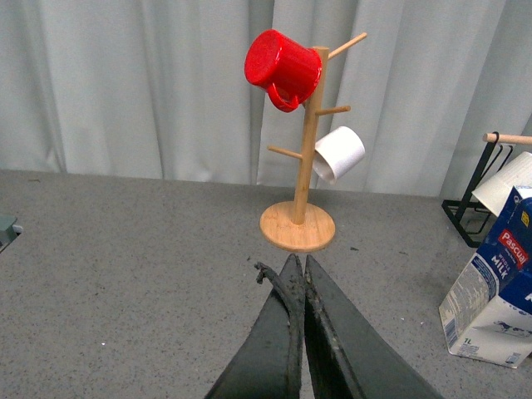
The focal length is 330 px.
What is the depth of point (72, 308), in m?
0.410
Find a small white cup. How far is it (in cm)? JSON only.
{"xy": [341, 150], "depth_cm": 49.2}
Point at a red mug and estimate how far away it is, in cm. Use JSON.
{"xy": [279, 66], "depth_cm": 37.0}
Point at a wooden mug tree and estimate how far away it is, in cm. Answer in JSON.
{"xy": [296, 226], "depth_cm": 56.2}
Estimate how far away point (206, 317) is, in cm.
41.2
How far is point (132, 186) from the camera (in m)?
0.652
